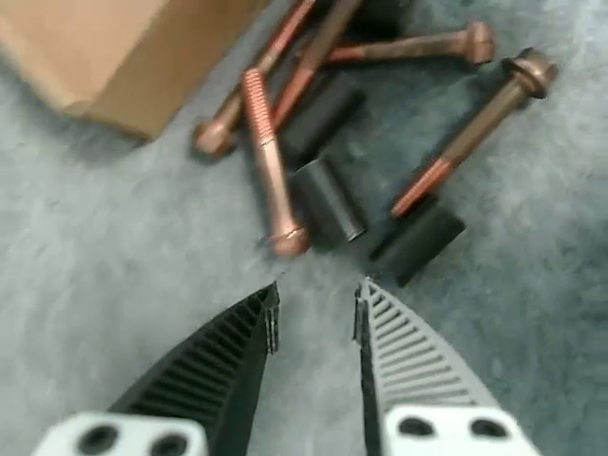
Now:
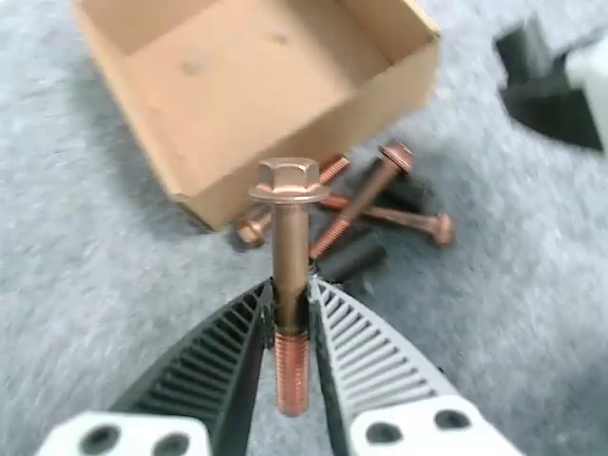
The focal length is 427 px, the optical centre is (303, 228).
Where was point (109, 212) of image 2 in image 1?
[28, 151]
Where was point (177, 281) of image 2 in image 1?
[133, 209]
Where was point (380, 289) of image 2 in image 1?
[371, 147]
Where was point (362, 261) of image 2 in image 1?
[339, 119]
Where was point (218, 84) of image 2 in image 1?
out of view
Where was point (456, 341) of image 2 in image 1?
[479, 183]
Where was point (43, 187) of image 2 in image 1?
out of view
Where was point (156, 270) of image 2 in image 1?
[105, 203]
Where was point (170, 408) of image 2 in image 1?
on the gripper
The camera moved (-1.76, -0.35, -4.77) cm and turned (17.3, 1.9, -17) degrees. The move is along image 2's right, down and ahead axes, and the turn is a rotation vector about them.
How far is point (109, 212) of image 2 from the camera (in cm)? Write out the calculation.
In image 1: (28, 151)
Lens distortion: small
With the camera's turn undone = (28, 151) rotated by (-17.3, -1.9, 17) degrees = (34, 201)
Shift in x = 34 − 109 = -75 px
Pixels from centre = 34 − 303 = -269 px
Depth = (focal length × move right − pixels from centre × move ahead) ÷ shift = (427 × (-1.76) − (-269) × (-4.77)) ÷ (-75) = (-751.52 − 1283.13) ÷ (-75) = -2034.65 ÷ (-75) = 27.1 cm
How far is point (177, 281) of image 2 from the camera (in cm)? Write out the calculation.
In image 1: (133, 209)
Lens distortion: small
With the camera's turn undone = (133, 209) rotated by (-17.3, -1.9, 17) degrees = (108, 285)
Shift in x = 108 − 177 = -69 px
Pixels from centre = 108 − 303 = -195 px
Depth = (focal length × move right − pixels from centre × move ahead) ÷ shift = (427 × (-1.76) − (-195) × (-4.77)) ÷ (-69) = (-751.52 − 930.15) ÷ (-69) = -1681.67 ÷ (-69) = 24.4 cm
